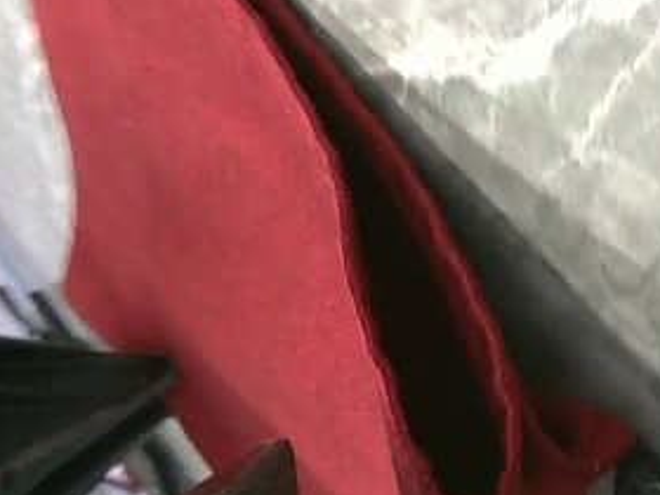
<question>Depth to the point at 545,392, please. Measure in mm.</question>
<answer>158 mm, roughly.</answer>
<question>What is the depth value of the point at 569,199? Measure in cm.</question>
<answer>Depth: 13.0 cm.</answer>
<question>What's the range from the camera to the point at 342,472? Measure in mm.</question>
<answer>Approximately 241 mm.</answer>
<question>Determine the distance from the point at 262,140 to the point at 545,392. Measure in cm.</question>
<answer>My estimate is 8.2 cm.</answer>
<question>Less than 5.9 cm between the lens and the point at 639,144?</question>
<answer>No.</answer>
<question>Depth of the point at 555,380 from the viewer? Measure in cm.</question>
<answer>Looks like 15.3 cm.</answer>
